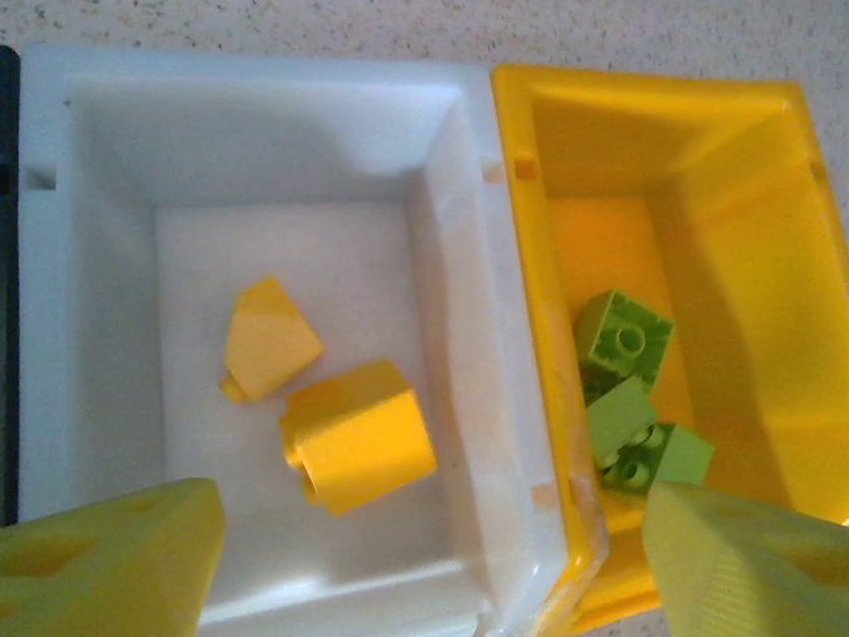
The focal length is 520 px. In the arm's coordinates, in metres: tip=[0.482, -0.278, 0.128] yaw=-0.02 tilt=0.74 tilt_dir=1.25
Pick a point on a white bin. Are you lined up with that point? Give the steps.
White bin: at (451, 199)
Spot straight below the gripper: (371, 478)
Gap right in the picture ~ 0.020 m
Gap up in the picture ~ 0.086 m
Picture right, in the arm's axes = (cos(yaw), sin(yaw)) = (cos(-0.02), sin(-0.02)) = (1.000, -0.020)
Picture up, in the arm's axes = (-sin(yaw), cos(yaw)) = (0.020, 1.000)
Move = gap right * picture right + gap up * picture up = 0.020 * (1.000, -0.020) + 0.086 * (0.020, 1.000) = (0.022, 0.086) m
Target = tip + move = (0.482, -0.278) + (0.022, 0.086) = (0.504, -0.192) m
Distance to move = sqrt(0.022**2 + 0.086**2) = 0.089 m
Lined up (within 0.02 m)? 0.089 >= 0.02, so no
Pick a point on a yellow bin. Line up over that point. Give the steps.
Yellow bin: at (743, 266)
Spot straight below the gripper: (371, 478)
Gap right in the picture ~ 0.144 m
Gap up in the picture ~ 0.079 m
Picture right, in the arm's axes = (cos(yaw), sin(yaw)) = (cos(-0.02), sin(-0.02)) = (1.000, -0.020)
Picture up, in the arm's axes = (-sin(yaw), cos(yaw)) = (0.020, 1.000)
Move = gap right * picture right + gap up * picture up = 0.144 * (1.000, -0.020) + 0.079 * (0.020, 1.000) = (0.146, 0.076) m
Target = tip + move = (0.482, -0.278) + (0.146, 0.076) = (0.628, -0.202) m
Distance to move = sqrt(0.146**2 + 0.076**2) = 0.165 m
Lined up to begin with (within 0.02 m)? 0.165 >= 0.02, so no
